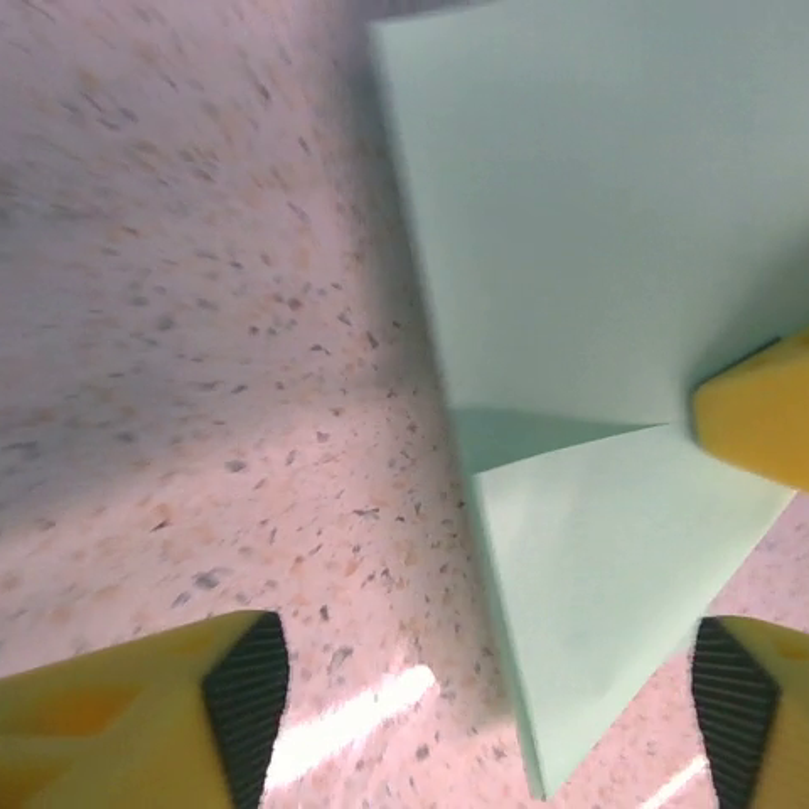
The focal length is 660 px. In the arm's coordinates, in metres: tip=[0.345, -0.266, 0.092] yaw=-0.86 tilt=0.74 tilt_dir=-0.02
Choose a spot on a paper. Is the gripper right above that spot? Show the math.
Paper: pixel (632, 176)
Spot straight below the gripper: (325, 557)
Offset right in the picture ~ 0.045 m
Offset up in the picture ~ 0.083 m
Picture right, in the arm's axes = (cos(yaw), sin(yaw)) = (cos(-0.86), sin(-0.86)) = (0.652, -0.758)
Picture up, in the arm's axes = (-sin(yaw), cos(yaw)) = (0.758, 0.652)
Move = offset right * picture right + offset up * picture up = 0.045 * (0.652, -0.758) + 0.083 * (0.758, 0.652) = (0.092, 0.020) m
Target = tip + move = (0.345, -0.266) + (0.092, 0.020) = (0.437, -0.246) m
Distance to move = sqrt(0.092**2 + 0.020**2) = 0.094 m
Lined up (within 0.02 m)? 0.094 >= 0.02, so no
